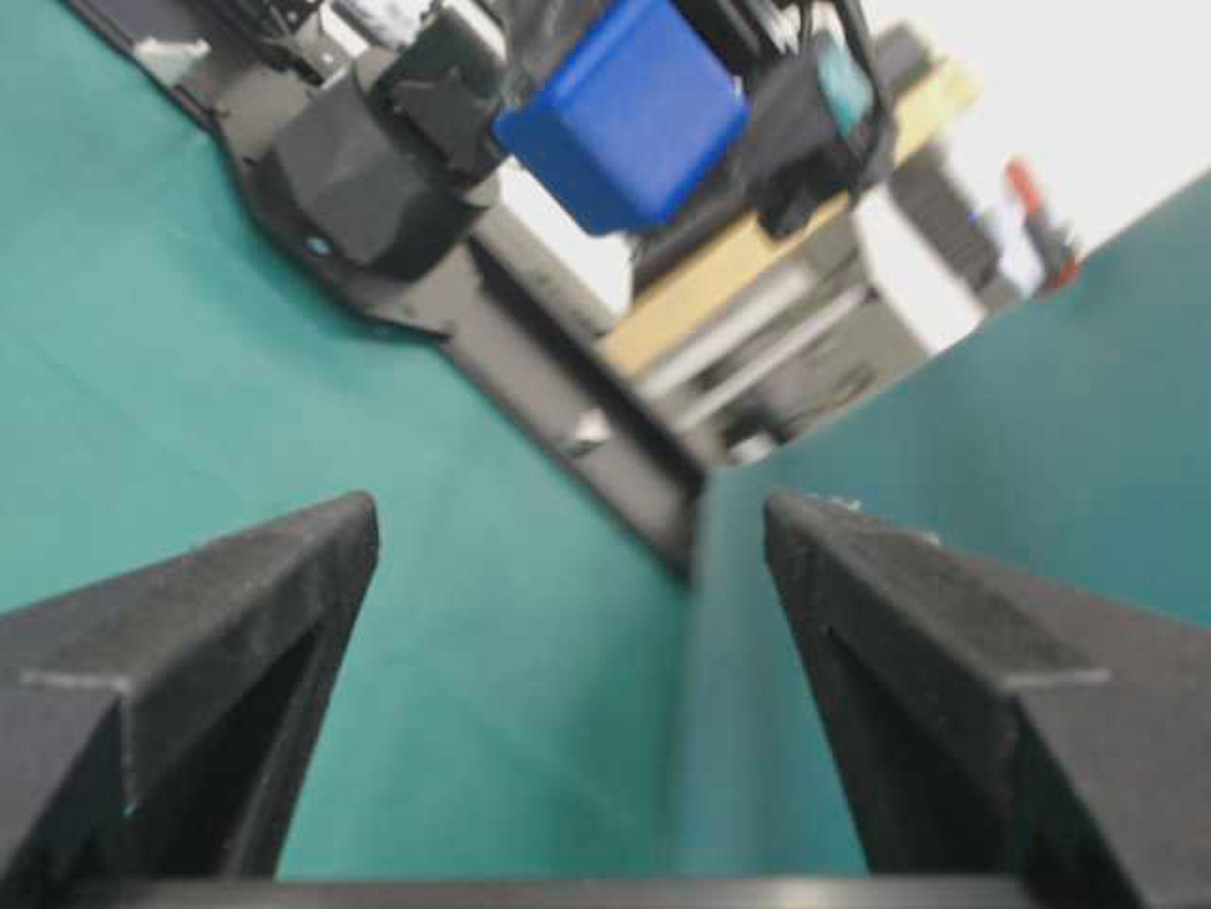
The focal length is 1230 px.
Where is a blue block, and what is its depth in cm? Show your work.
Pixel: (623, 112)
Edge pixels: (557, 196), (707, 43)
Apparent size = √((707 - 557)² + (196 - 43)²) = 214 px
Real size ≈ 4.9 cm
Depth = focal length × real size / apparent size = 1230 × 4.9 / 214 = 28.2 cm
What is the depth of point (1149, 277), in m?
0.758
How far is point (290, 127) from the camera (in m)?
0.705
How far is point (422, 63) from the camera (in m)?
0.678
